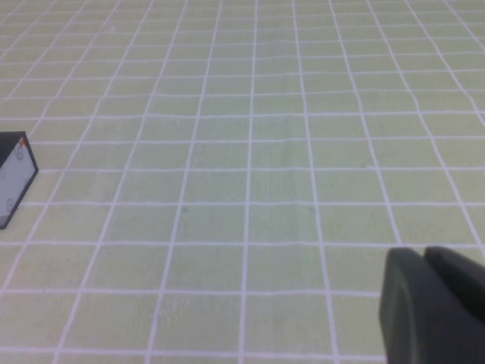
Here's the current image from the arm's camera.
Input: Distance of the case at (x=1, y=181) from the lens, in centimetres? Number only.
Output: 34
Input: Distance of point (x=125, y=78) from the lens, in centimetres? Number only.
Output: 50
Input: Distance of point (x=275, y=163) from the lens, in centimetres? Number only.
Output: 38
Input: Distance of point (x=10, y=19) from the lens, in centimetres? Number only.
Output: 65
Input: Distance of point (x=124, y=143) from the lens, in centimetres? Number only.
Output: 41
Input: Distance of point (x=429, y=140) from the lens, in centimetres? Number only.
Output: 40
